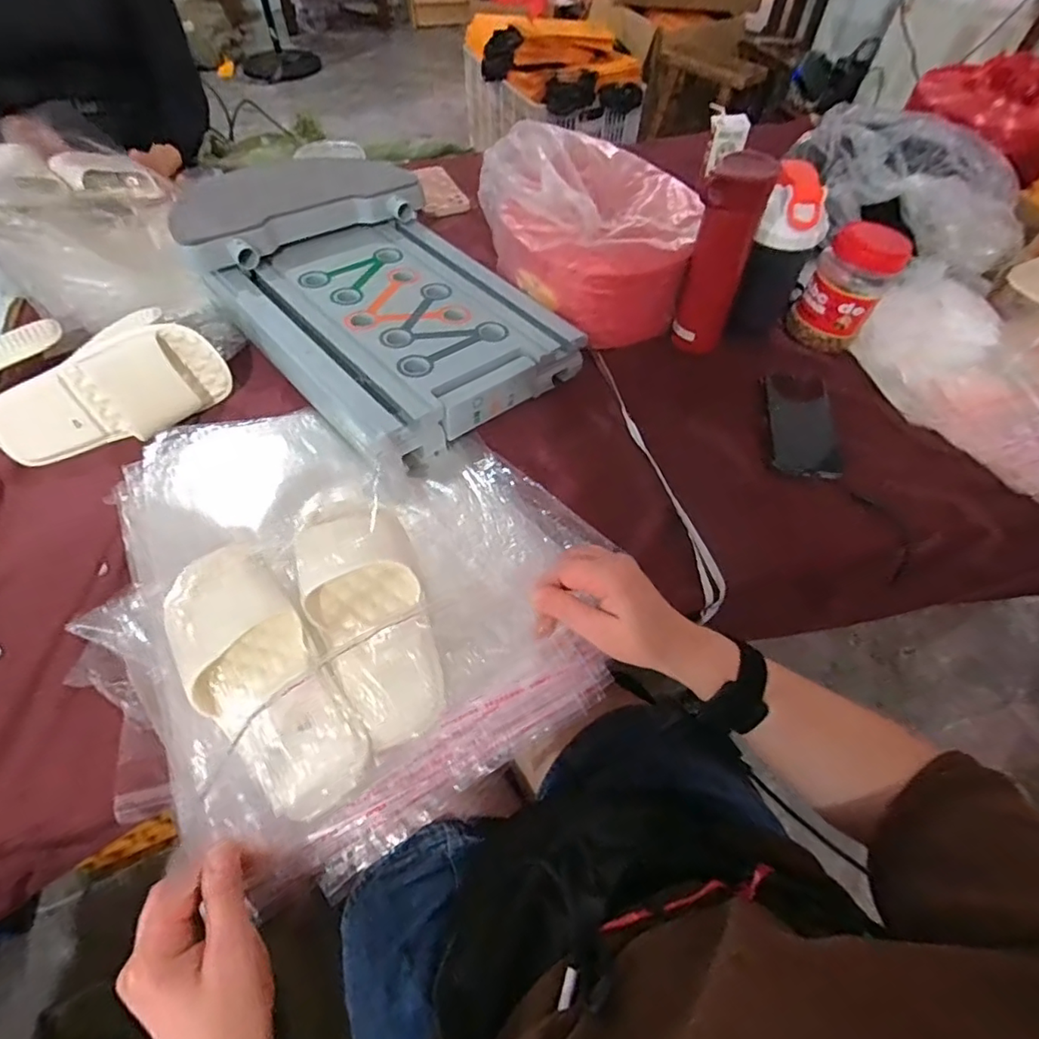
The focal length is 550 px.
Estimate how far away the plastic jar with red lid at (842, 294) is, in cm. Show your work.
Edges: (887, 226), (802, 344)
Real size ≈ 19.2 cm
Size in pixels = √((887 - 802)² + (344 - 226)²) = 145 px
Distance = focal length · real size / size in pixels = 550 · 19.2 / 145 = 72.8 cm
